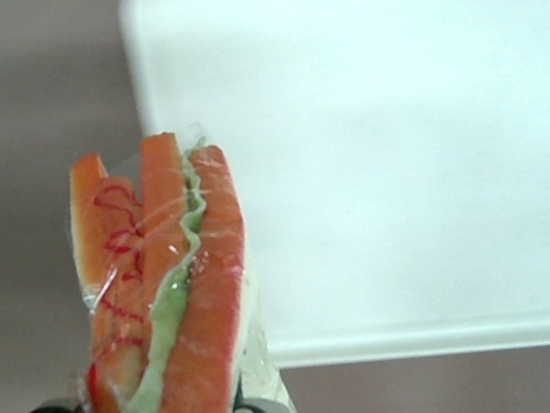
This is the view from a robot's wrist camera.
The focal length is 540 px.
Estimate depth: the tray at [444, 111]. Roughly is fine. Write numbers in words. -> thirty-two centimetres
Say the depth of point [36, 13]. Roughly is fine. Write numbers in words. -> twenty-nine centimetres
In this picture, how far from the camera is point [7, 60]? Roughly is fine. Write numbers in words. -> thirty centimetres
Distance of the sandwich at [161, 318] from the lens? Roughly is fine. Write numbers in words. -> twelve centimetres
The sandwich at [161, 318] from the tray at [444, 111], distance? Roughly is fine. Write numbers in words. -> twenty-four centimetres
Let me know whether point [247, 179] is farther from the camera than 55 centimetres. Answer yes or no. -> no
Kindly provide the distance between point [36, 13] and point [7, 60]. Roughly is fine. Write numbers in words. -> three centimetres
